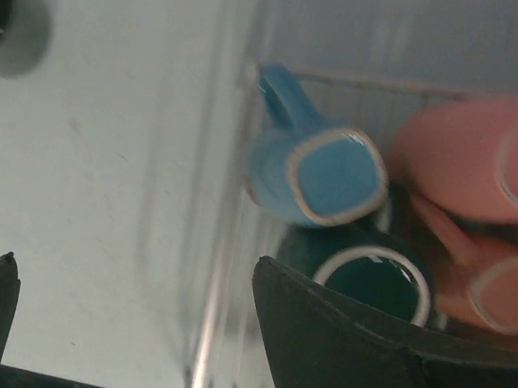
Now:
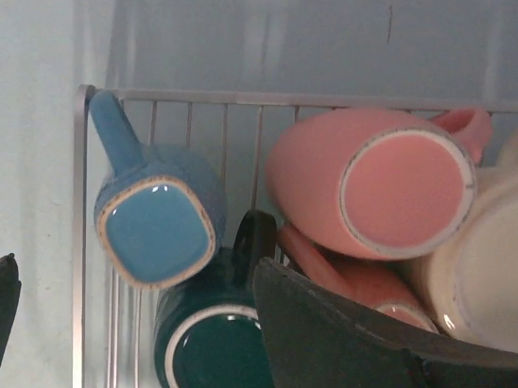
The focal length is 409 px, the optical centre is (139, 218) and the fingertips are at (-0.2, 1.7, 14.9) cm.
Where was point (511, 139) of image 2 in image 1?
out of view
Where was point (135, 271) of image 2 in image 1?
[313, 207]
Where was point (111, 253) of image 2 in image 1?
[294, 190]
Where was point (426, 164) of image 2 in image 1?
out of view
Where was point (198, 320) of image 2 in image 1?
[347, 258]
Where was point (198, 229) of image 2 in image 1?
[372, 177]
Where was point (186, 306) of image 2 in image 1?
[324, 248]
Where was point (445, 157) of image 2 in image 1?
out of view
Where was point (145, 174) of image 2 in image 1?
[333, 128]
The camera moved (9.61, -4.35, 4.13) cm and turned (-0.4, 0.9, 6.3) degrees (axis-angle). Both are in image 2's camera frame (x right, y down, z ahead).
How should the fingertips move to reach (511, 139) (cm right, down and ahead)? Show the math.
Match in image 1: out of view, so can't triangulate
Estimated depth ≈ 24.2 cm
Right of the camera ≈ 22.3 cm
Down from the camera ≈ -4.8 cm
Offset = (right, down, depth) − fingertips = (22.3, -4.8, 24.2) − (-0.2, 1.7, 14.9) = (22.5, -6.5, 9.3) cm
Would the fingertips close on that exact spot? no
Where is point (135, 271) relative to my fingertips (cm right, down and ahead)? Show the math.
Match in image 1: (313, 207)
Lens distortion: small
Without the rotation = (313, 207) rotated by (0.4, -0.9, -6.3) degrees = (303, 186)
Disparity in x = 303 − 135 = 168 px
Pixels from centre = 303 − 139 = 164 px
Depth = (focal length × move right − pixels from centre × move ahead) ÷ disparity = (409 × 9.61 − 164 × 4.13) ÷ 168 = (3930.49 − 677.32) ÷ 168 = 3253.17 ÷ 168 = 19.4 cm
Right of the camera = (x − centre x) × depth ÷ focal length = (135 − 139) × 19.4 ÷ 409 = -0.2 cm
Down from the camera = (y − centre y) × depth ÷ focal length = (271 − 218) × 19.4 ÷ 409 = 2.5 cm
Offset = (right, down, depth) − fingertips = (-0.2, 2.5, 19.4) − (-0.2, 1.7, 14.9) = (0.0, 0.8, 4.5) cm
Would the fingertips close on that exact spot? no
